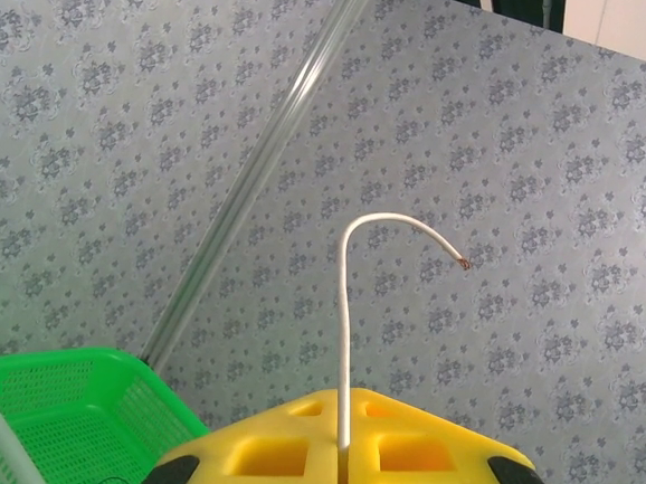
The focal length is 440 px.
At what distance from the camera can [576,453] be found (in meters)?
0.64

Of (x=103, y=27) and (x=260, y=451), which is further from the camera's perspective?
(x=103, y=27)

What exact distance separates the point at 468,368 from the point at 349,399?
701mm

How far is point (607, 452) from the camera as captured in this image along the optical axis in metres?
0.62

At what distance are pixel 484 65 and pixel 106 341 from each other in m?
0.88

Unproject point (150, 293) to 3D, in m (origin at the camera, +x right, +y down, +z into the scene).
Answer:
(-0.348, 0.104, 0.893)

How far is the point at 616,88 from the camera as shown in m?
0.66

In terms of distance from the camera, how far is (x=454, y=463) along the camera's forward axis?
62 millimetres

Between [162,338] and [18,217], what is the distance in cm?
43.8

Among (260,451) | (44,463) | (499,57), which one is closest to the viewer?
(260,451)

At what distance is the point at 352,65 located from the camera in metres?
0.87

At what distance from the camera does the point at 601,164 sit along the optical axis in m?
0.66

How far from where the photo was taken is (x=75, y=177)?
64.6 cm

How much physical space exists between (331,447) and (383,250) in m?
0.74

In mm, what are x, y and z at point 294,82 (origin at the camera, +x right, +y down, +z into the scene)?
(-57, -322, 888)

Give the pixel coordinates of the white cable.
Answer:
(343, 312)

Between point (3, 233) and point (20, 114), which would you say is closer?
point (20, 114)

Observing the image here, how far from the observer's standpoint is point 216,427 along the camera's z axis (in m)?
0.91
